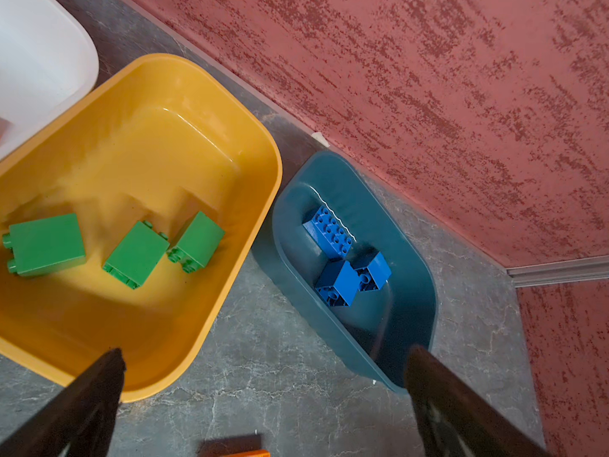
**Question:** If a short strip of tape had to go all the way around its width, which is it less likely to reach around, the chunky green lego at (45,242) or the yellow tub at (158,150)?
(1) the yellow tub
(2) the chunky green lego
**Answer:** 1

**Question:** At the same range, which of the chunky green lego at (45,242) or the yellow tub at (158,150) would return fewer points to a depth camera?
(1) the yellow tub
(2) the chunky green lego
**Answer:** 2

